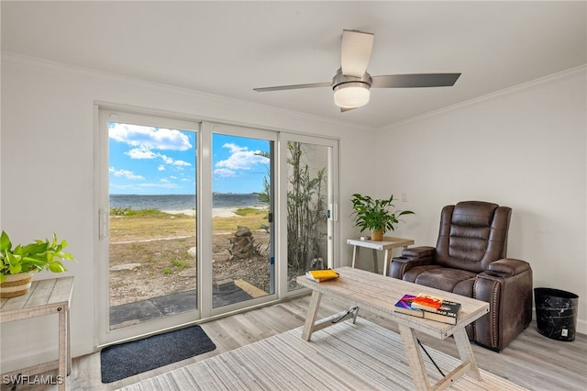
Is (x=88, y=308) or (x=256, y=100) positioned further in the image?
(x=256, y=100)

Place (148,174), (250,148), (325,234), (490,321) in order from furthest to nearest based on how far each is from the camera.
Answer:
(325,234) > (250,148) > (148,174) > (490,321)

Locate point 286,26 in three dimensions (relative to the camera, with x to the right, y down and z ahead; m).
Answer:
(-0.04, -1.09, 1.89)

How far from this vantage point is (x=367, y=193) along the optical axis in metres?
4.58

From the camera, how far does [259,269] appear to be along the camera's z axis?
357cm

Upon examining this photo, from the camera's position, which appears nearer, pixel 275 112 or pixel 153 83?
pixel 153 83

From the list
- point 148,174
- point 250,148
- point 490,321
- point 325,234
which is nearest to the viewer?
point 490,321

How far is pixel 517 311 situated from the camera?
255cm

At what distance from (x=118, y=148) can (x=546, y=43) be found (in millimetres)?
3580

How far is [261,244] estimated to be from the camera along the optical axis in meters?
3.60

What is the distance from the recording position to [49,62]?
229cm

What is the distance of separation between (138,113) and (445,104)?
3.40 meters

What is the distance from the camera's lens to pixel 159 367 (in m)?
2.27

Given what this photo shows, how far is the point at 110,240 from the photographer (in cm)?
266

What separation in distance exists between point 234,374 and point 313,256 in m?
2.10

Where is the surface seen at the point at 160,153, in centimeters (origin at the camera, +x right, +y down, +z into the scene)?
(-132, -42, 292)

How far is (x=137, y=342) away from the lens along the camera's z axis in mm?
2645

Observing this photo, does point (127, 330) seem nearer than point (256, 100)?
Yes

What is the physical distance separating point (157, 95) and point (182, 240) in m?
1.44

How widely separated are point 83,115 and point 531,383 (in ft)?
12.8

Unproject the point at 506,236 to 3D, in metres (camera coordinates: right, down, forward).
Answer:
(2.15, 0.41, 2.95)

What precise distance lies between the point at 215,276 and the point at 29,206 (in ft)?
5.66

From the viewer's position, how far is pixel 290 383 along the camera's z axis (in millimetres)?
2051
